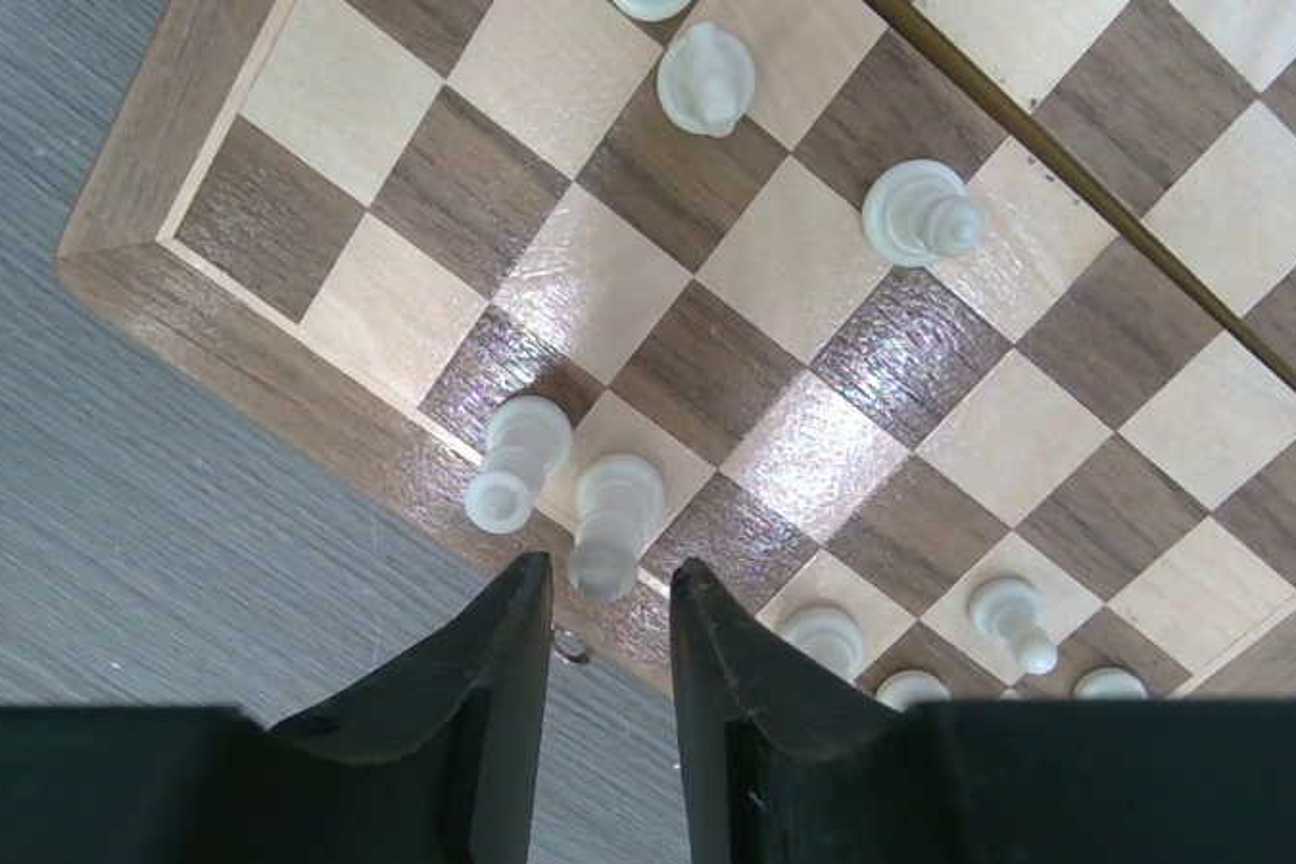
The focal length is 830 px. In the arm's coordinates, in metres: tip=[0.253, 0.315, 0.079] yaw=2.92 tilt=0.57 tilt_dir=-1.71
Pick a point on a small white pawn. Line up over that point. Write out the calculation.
Small white pawn: at (527, 432)
Spot straight below the gripper: (607, 556)
Error right in the picture ≈ -0.018 m
Error up in the picture ≈ 0.017 m
Picture right, in the arm's axes = (cos(yaw), sin(yaw)) = (cos(2.92), sin(2.92)) = (-0.976, 0.220)
Picture up, in the arm's axes = (-sin(yaw), cos(yaw)) = (-0.220, -0.976)
Move = error right · picture right + error up · picture up = -0.018 · (-0.976, 0.220) + 0.017 · (-0.220, -0.976) = (0.014, -0.021) m
Target = tip + move = (0.253, 0.315) + (0.014, -0.021) = (0.267, 0.294) m
Distance to move = √(0.014² + (-0.021)²) = 0.025 m
Lined up before moving (within 0.02 m)? 0.025 ≥ 0.02, so no
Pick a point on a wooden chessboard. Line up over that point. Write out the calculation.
Wooden chessboard: at (408, 229)
Spot straight below the gripper: (607, 556)
Error right in the picture ≈ -0.043 m
Error up in the picture ≈ 0.058 m
Picture right, in the arm's axes = (cos(yaw), sin(yaw)) = (cos(2.92), sin(2.92)) = (-0.976, 0.220)
Picture up, in the arm's axes = (-sin(yaw), cos(yaw)) = (-0.220, -0.976)
Move = error right · picture right + error up · picture up = -0.043 · (-0.976, 0.220) + 0.058 · (-0.220, -0.976) = (0.029, -0.066) m
Target = tip + move = (0.253, 0.315) + (0.029, -0.066) = (0.282, 0.249) m
Distance to move = √(0.029² + (-0.066)²) = 0.072 m
Lined up before moving (within 0.02 m)? 0.072 ≥ 0.02, so no
